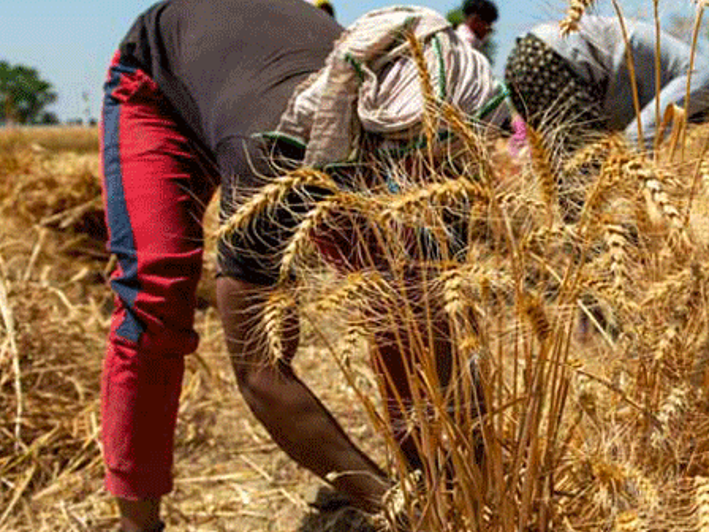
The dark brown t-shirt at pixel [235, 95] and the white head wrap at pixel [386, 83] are 28 cm apart.
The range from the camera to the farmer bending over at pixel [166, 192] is 195 cm.
